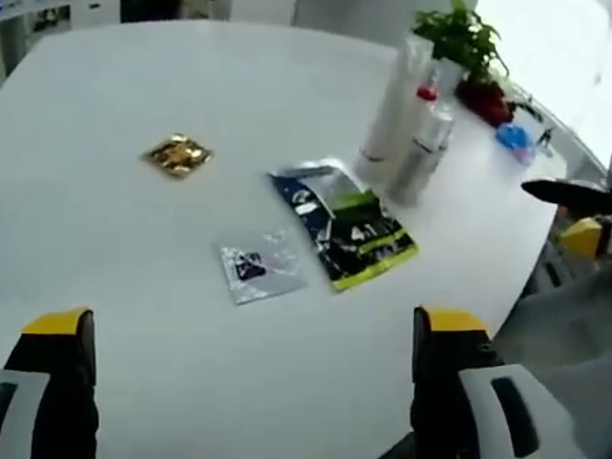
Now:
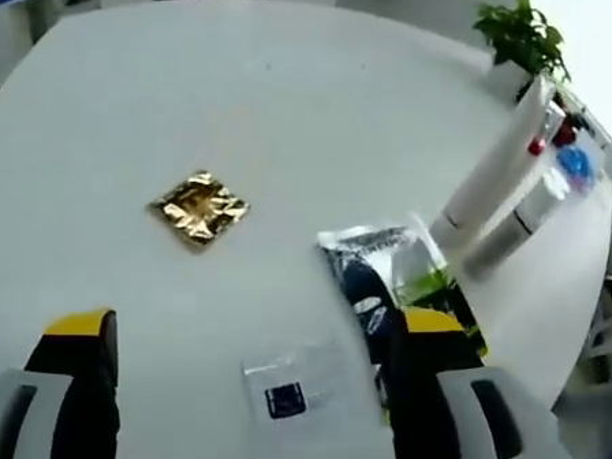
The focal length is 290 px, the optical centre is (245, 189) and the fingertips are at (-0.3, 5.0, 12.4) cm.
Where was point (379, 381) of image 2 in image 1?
[322, 256]
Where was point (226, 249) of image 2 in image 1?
[199, 177]
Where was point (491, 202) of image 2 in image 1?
[395, 138]
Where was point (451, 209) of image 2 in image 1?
[365, 148]
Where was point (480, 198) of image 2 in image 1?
[384, 134]
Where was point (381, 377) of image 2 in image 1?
[324, 254]
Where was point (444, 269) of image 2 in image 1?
[367, 192]
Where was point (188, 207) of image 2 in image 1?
[170, 155]
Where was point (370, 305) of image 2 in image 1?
[309, 209]
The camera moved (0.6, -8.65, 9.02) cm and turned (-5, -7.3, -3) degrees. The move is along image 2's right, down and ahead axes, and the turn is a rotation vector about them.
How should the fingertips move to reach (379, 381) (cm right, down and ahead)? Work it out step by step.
Match in image 1: (322, 256)
Lens distortion: too large to triangulate
Depth ≈ 15.0 cm
Right of the camera ≈ 9.1 cm
Down from the camera ≈ 13.2 cm
Offset = (right, down, depth) − fingertips = (9.1, 13.2, 15.0) − (-0.3, 5.0, 12.4) = (9.4, 8.2, 2.6) cm
Is that point where the fingertips would close? no
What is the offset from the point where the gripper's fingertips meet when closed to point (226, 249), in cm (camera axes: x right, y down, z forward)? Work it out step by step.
Match in image 1: (199, 177)
Lens distortion: small
Corrected for the turn = (199, 177) rotated by (5, 7.3, 3) degrees = (237, 150)
Parallax in y = 150 − 249 = -99 px
Pixels from centre = 150 − 189 = -39 px
Depth = (focal length × move down − pixels from centre × move ahead) / parallax = (290 × (-8.65) − (-39) × 9.02) / (-99) = (-2508.5 − (-351.78)) / (-99) = -2156.72 / (-99) = 21.8 cm
Right of the camera = (x − centre x) × depth / focal length = (226 − 245) × 21.8 / 290 = -1.4 cm
Down from the camera = (y − centre y) × depth / focal length = (249 − 189) × 21.8 / 290 = 4.5 cm
Offset = (right, down, depth) − fingertips = (-1.4, 4.5, 21.8) − (-0.3, 5.0, 12.4) = (-1.1, -0.5, 9.4) cm
Is that point where the fingertips would close? no
